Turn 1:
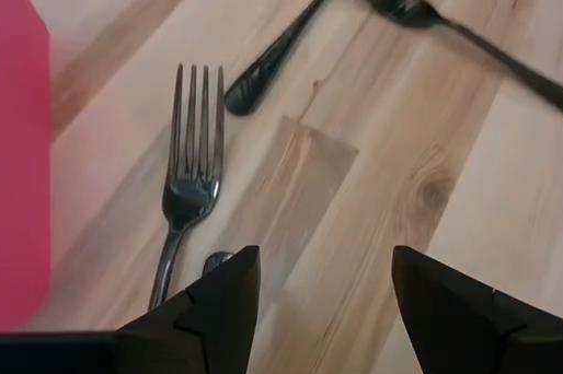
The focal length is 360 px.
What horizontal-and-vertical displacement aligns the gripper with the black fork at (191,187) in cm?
left by 5.6; up by 0.7
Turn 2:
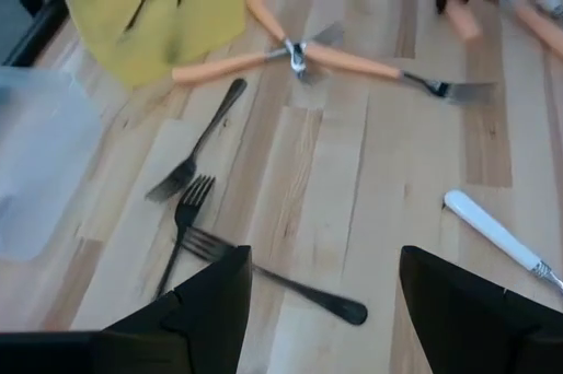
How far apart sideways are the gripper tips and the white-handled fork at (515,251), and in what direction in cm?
right by 16.4
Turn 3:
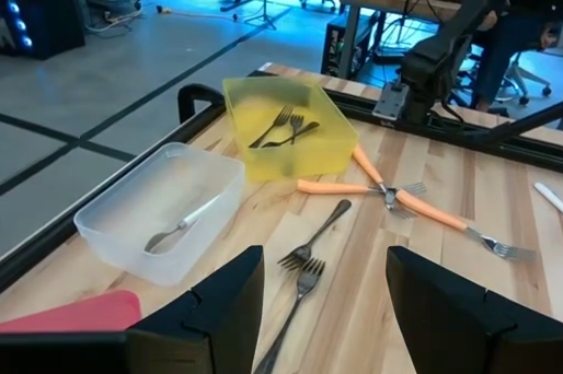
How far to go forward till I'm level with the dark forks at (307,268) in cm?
28.3
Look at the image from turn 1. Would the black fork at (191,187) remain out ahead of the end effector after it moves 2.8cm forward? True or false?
true
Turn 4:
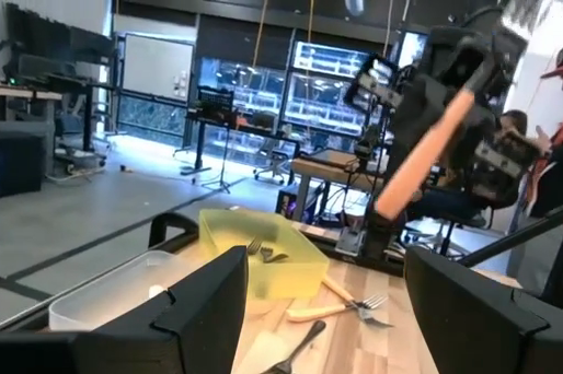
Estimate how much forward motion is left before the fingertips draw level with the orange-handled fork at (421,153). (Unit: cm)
16.5
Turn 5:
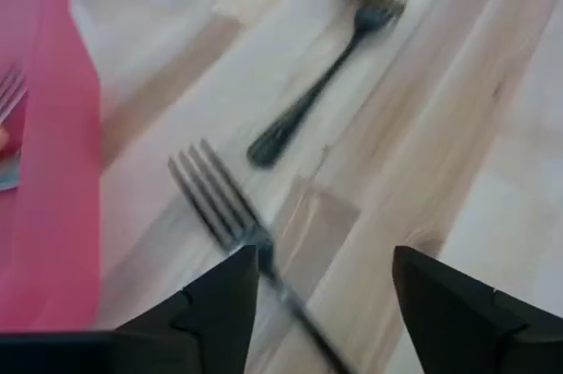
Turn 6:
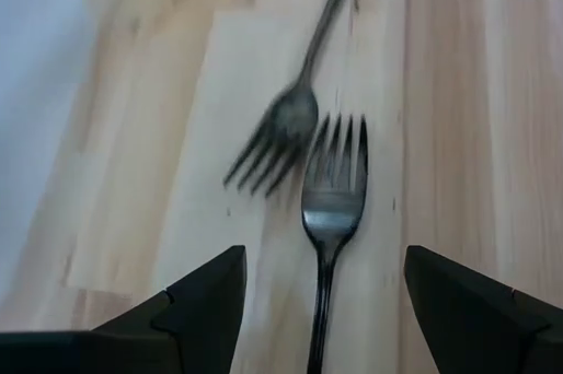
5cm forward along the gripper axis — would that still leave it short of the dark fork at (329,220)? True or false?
false
